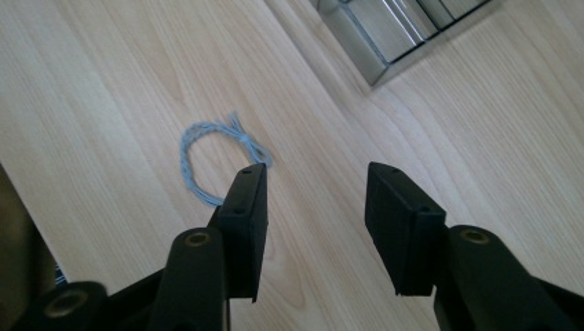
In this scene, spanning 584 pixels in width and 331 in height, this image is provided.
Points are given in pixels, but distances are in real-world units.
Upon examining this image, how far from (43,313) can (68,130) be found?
0.184 metres

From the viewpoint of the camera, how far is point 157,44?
20.1cm

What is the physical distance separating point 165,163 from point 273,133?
7.2 centimetres

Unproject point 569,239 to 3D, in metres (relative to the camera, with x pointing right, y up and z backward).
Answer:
(0.183, -0.048, -0.195)

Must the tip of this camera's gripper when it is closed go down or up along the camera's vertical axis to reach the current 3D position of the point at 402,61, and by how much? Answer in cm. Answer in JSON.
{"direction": "up", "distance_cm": 6.7}

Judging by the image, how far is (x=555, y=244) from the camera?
19.5 centimetres

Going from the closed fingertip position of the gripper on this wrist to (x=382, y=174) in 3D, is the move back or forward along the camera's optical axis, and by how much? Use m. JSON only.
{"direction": "back", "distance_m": 0.020}

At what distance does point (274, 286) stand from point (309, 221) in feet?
0.152

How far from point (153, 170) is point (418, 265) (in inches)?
6.72

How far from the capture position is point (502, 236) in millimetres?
195

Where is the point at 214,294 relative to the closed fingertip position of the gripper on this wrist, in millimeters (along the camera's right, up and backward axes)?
(-23, -14, 59)

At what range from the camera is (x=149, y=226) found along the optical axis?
7.49 inches

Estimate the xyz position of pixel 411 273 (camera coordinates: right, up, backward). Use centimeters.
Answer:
(3.1, -2.7, -7.6)

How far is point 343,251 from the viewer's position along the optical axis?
19.2 cm

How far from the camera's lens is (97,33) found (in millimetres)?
201

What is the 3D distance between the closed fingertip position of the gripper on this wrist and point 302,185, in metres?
0.082

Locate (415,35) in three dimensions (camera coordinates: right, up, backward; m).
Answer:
(0.085, 0.090, -0.203)

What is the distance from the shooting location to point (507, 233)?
0.639ft

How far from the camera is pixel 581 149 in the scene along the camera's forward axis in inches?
7.85

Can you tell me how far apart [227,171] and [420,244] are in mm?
142

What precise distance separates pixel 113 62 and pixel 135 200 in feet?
0.308

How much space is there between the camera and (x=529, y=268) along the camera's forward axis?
0.193 metres
